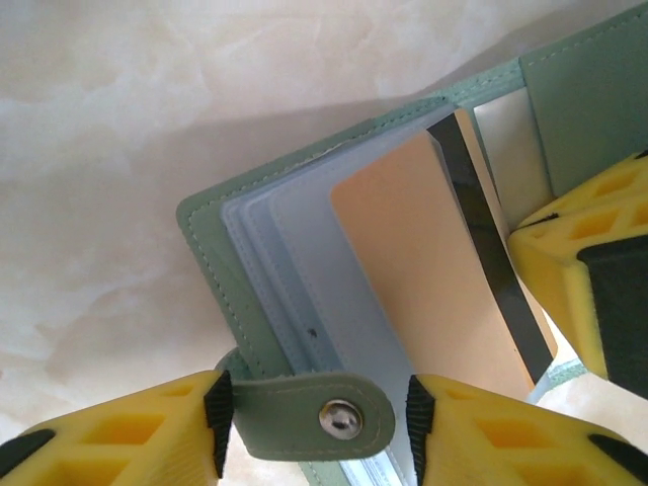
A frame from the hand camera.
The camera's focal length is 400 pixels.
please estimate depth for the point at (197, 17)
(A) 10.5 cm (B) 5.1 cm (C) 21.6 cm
A
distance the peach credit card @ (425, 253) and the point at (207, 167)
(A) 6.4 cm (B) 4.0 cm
A
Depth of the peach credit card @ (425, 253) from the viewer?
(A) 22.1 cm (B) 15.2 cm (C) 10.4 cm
C
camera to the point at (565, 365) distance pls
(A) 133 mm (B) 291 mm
A
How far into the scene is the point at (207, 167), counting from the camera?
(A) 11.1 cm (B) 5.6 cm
A
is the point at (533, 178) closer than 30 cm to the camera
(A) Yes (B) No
A
